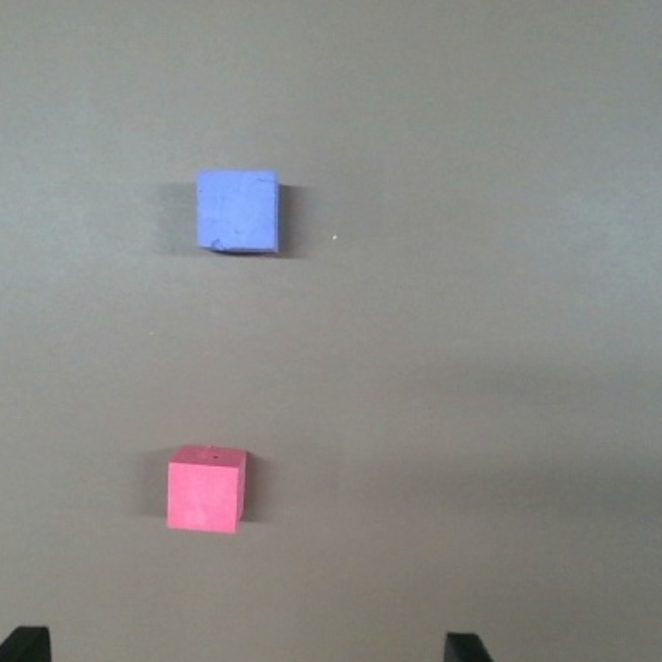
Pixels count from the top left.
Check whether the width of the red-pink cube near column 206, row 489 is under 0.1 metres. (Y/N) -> Y.
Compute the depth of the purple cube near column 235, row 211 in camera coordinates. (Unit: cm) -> Roughly 51.8 centimetres.
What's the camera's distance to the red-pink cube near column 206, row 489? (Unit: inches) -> Roughly 22.4 inches.
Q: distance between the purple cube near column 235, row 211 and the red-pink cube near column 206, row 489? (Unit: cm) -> Roughly 22.9 centimetres.
